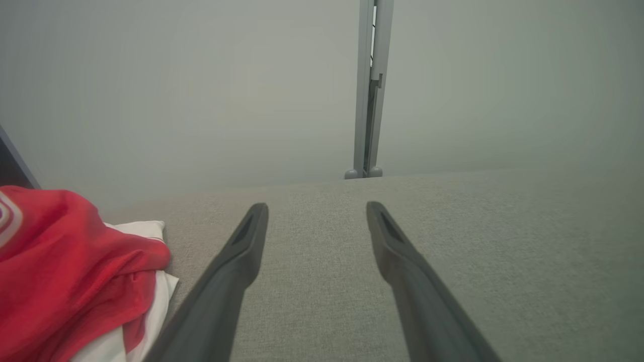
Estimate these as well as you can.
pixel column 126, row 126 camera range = 626 millimetres.
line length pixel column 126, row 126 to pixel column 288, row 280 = 657 millimetres.
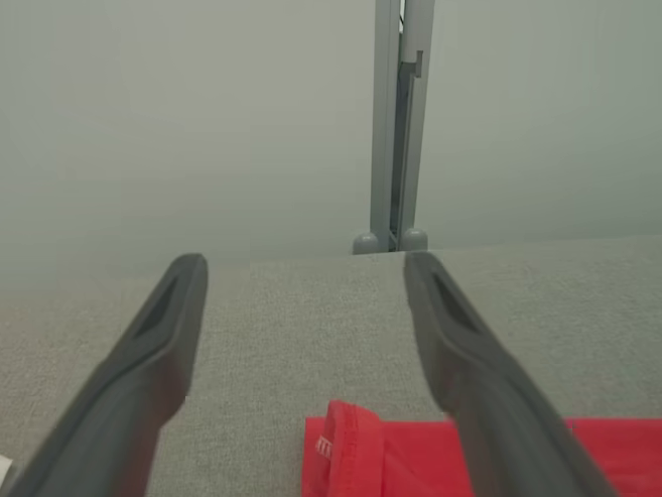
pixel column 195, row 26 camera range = 589 millimetres.
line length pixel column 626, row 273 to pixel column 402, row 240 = 383 millimetres.
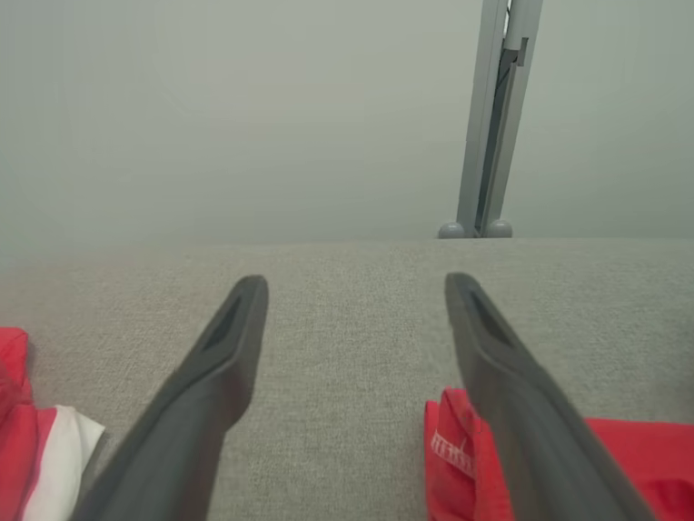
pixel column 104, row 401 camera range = 241 millimetres.
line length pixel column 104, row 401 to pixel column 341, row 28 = 492 millimetres.
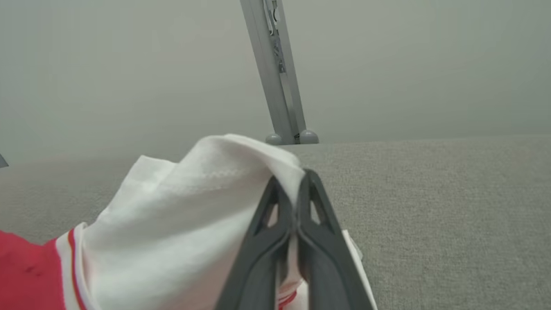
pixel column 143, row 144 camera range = 875 millimetres.
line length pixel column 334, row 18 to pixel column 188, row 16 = 280 millimetres.
